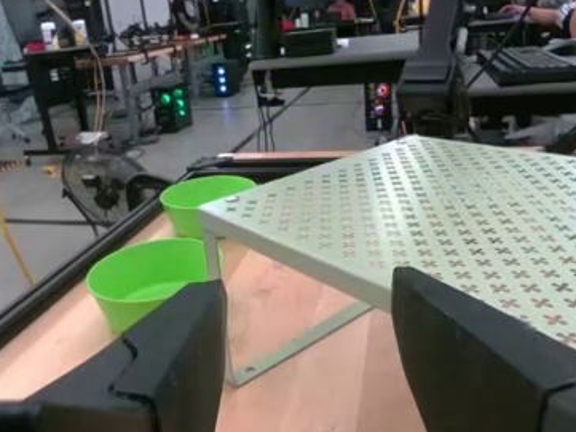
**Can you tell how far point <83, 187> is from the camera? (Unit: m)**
Roughly 2.492 m.

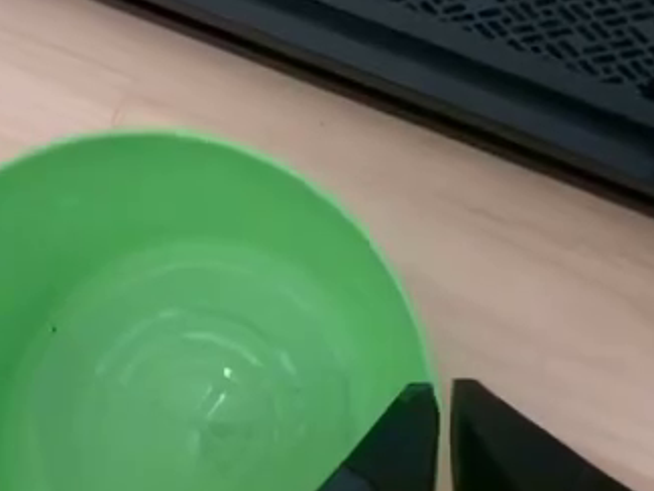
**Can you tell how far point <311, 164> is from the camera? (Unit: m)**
Roughly 0.177 m.

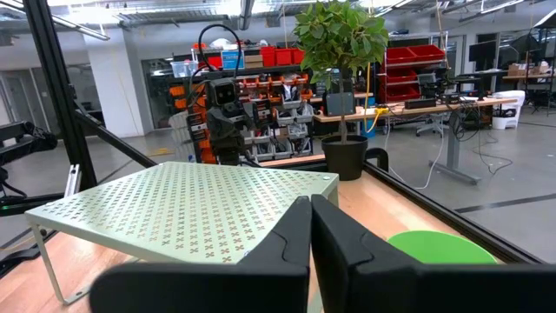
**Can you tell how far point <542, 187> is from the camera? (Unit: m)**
Roughly 2.346 m.

